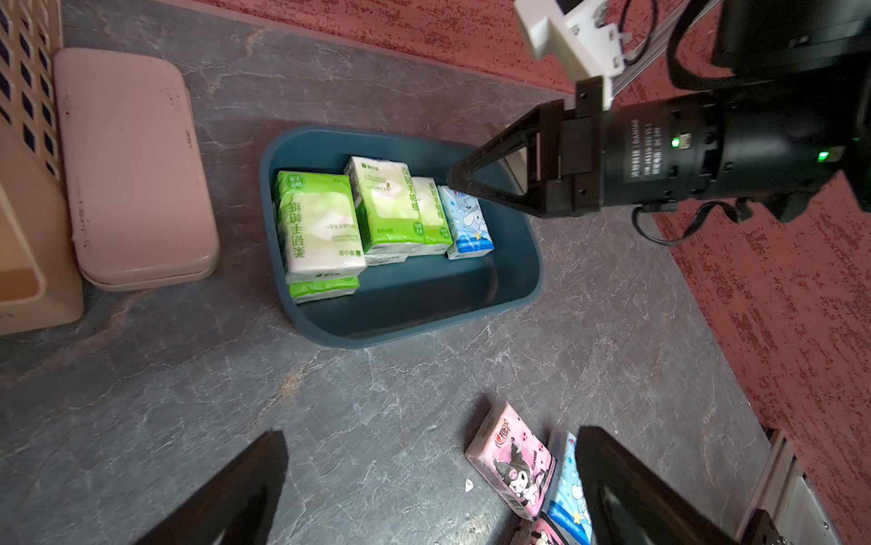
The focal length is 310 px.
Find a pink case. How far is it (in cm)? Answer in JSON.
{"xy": [506, 453], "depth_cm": 25.8}
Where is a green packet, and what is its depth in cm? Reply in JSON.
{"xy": [382, 188], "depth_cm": 25.3}
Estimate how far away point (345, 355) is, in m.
0.25
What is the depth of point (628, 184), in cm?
17.8
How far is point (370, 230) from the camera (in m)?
0.23
